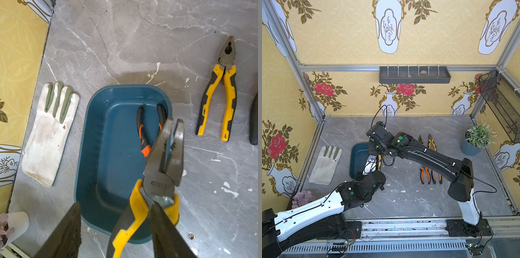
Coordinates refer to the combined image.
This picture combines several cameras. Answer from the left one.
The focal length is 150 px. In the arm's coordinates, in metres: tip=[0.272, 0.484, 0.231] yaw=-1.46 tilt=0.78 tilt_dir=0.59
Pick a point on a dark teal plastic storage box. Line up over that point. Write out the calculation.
Dark teal plastic storage box: at (91, 153)
Where the gripper would land: (159, 177)
Gap right in the picture ≈ -0.132 m
Gap up in the picture ≈ 0.042 m
Picture right, in the arm's axes = (cos(yaw), sin(yaw)) = (cos(-1.46), sin(-1.46)) = (0.111, -0.994)
Picture up, in the arm's axes = (-sin(yaw), cos(yaw)) = (0.994, 0.111)
Move = gap right × picture right + gap up × picture up = -0.132 × (0.111, -0.994) + 0.042 × (0.994, 0.111) = (0.027, 0.136) m
Goal = tip + move = (0.272, 0.484) + (0.027, 0.136) = (0.299, 0.620) m
Distance to move = √(0.027² + 0.136²) = 0.139 m
Lined up before moving (within 0.02 m)? 0.139 ≥ 0.02, so no
